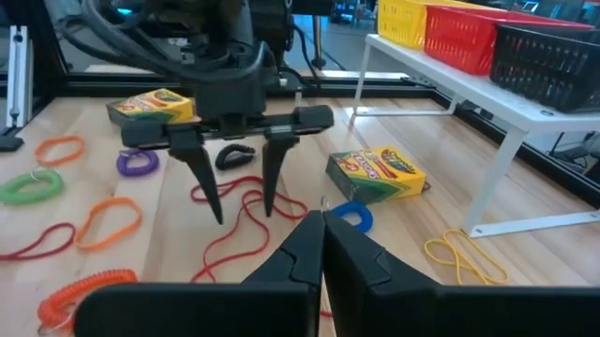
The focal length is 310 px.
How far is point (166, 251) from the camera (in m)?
0.27
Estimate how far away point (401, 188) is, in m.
0.35
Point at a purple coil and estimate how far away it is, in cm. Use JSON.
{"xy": [127, 171], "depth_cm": 34.6}
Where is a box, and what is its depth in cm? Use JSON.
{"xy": [373, 174], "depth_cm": 34.9}
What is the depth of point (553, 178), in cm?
43.1
